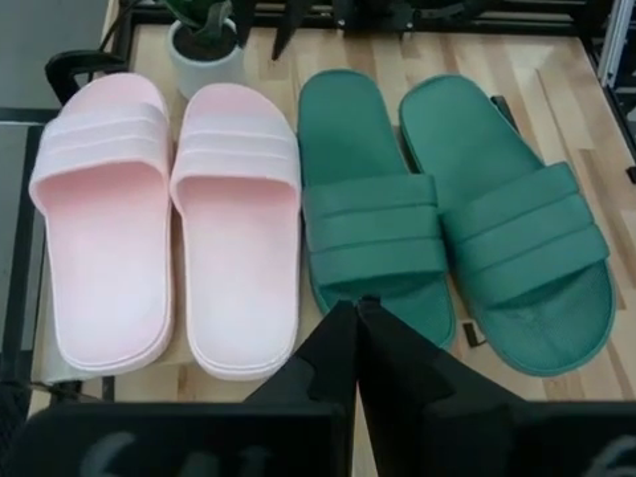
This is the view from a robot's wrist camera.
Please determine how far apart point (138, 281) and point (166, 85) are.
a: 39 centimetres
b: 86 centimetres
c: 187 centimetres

a

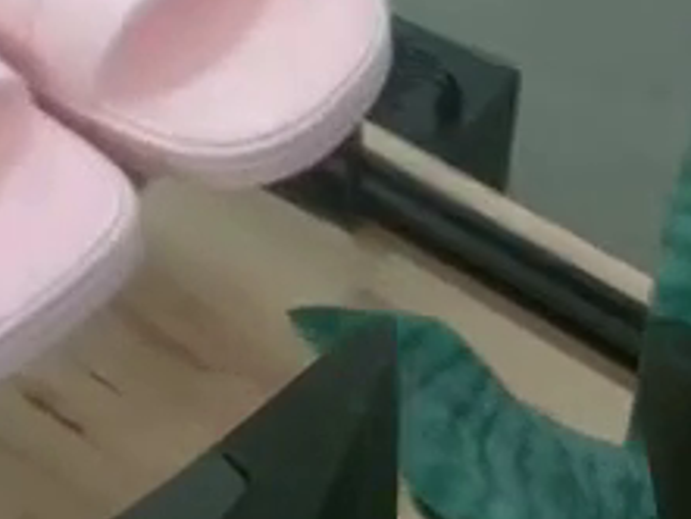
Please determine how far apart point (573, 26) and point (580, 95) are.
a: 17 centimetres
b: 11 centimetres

a

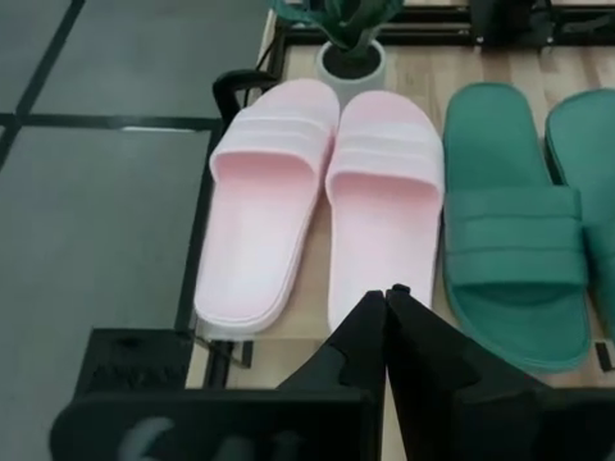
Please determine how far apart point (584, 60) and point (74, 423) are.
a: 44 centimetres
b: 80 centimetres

b

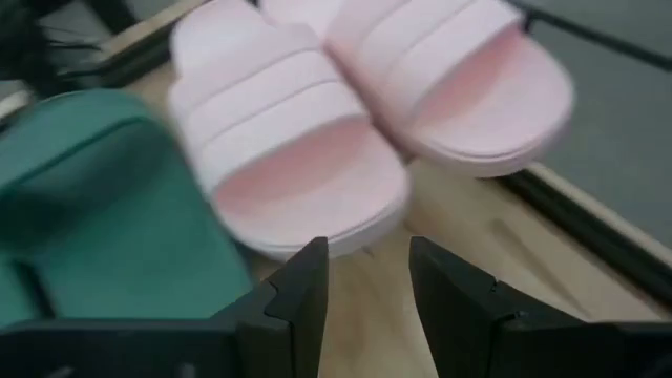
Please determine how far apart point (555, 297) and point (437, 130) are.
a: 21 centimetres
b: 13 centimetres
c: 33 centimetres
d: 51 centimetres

a

